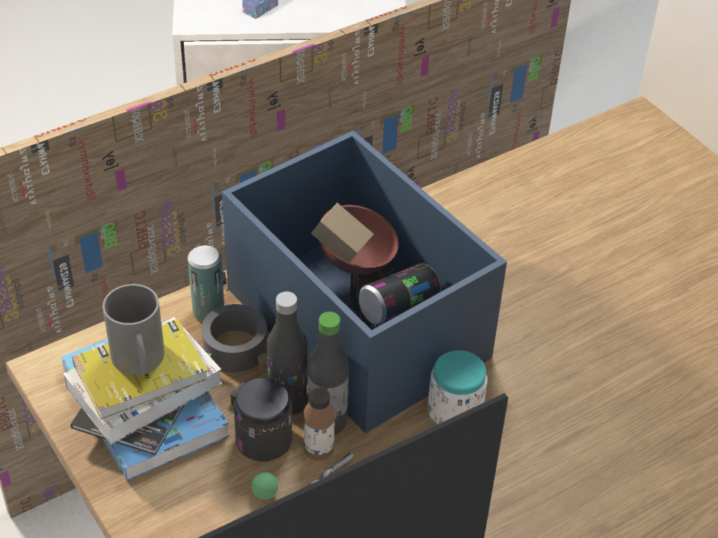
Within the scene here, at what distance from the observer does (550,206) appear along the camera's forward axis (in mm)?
2392

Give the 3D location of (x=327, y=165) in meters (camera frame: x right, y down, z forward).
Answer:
(-0.053, -0.171, 2.177)

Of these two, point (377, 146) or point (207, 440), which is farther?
point (377, 146)

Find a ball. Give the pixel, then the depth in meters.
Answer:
(265,486), 1.900 meters

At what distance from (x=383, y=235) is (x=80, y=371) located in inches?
21.43

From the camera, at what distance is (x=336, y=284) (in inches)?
87.95

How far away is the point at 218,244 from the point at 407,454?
1.219 meters

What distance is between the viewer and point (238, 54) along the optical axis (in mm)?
2884

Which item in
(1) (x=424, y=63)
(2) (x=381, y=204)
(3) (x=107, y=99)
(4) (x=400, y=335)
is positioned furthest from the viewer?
(3) (x=107, y=99)

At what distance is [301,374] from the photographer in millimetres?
1980

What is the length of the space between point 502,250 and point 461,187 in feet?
0.572

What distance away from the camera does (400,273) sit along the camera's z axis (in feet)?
6.841

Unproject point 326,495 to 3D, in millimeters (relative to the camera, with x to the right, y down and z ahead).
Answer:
(-35, 246, 1426)

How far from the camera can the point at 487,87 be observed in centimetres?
277.0

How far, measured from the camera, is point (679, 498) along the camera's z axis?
194.8cm

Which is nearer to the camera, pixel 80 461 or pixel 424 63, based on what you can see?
pixel 80 461

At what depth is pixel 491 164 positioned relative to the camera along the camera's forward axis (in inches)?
97.21

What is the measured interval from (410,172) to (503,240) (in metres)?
0.524
